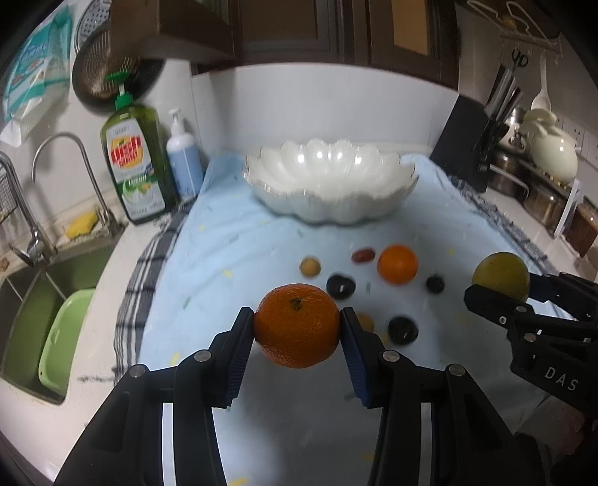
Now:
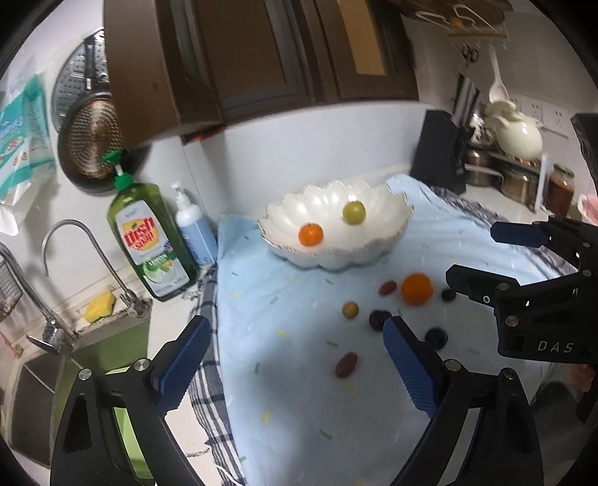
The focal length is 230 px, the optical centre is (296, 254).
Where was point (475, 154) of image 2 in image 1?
[505, 158]
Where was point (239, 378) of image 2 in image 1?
[165, 310]
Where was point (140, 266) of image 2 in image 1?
[120, 185]
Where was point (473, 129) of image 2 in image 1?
[506, 128]
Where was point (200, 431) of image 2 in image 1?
[112, 355]
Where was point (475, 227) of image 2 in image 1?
[486, 225]
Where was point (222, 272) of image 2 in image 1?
[199, 205]
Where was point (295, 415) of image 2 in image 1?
hidden
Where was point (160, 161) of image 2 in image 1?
[166, 89]
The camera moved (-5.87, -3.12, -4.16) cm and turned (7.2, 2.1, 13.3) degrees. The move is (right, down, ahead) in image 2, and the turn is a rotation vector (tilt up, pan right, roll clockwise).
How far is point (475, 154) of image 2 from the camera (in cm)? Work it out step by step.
Same point in image 1: (505, 158)
Lens distortion: too large to triangulate
Depth ≈ 48.0 cm
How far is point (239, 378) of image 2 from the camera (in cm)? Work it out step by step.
Same point in image 1: (165, 310)
Lens distortion: too large to triangulate
Depth ≈ 23.8 cm
